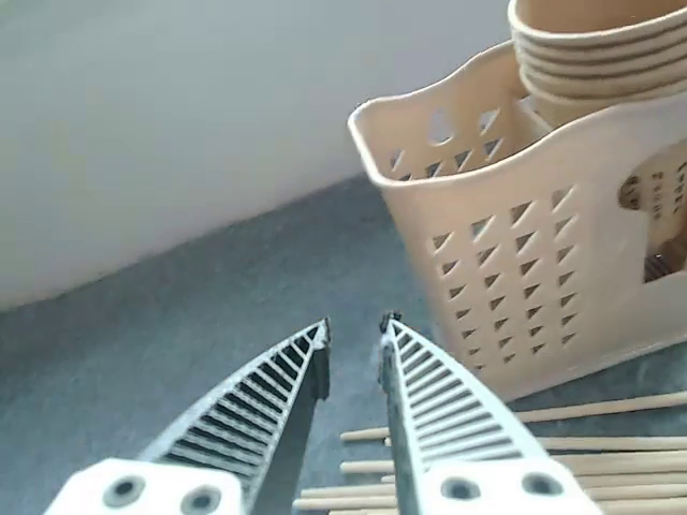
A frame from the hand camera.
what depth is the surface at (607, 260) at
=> 20.1 centimetres.
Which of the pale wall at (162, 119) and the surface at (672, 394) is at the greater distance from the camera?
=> The pale wall at (162, 119).
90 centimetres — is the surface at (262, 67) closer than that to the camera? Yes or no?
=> Yes.
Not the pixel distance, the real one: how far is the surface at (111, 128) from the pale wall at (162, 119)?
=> 4.4 centimetres.
